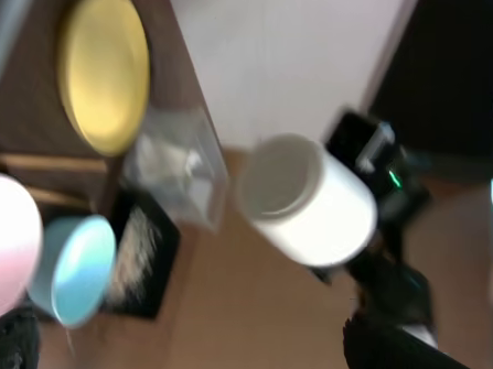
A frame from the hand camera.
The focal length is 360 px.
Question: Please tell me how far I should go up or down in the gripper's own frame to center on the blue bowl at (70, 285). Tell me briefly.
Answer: It's 21.4 centimeters down in the gripper's frame.

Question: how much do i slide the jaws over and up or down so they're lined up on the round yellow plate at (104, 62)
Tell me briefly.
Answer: Roughly 10.8 centimeters left and 3.1 centimeters up.

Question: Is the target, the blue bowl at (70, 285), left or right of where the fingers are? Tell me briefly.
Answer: Going by the photo, left.

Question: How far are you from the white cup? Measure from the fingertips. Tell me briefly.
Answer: The fingertips are 12.3 centimeters from the white cup.

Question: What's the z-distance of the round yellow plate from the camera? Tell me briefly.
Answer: 43.2 centimeters or so.

